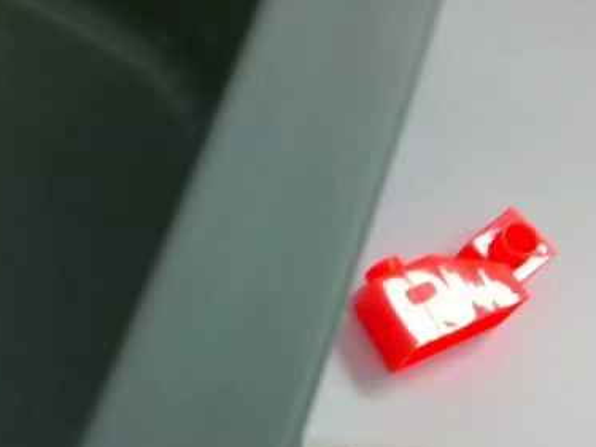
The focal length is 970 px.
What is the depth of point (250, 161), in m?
0.058
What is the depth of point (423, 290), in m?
0.221
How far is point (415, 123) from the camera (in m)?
0.253
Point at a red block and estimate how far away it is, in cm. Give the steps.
Pixel: (425, 306)
Endpoints: (365, 327), (547, 244)
Span in the image = sqrt((547 - 365)^2 + (327 - 244)^2) = 200 px
Physical span ≈ 4.9 cm
Depth = focal length * physical span / span in the image = 970 * 4.9 / 200 = 23.8 cm
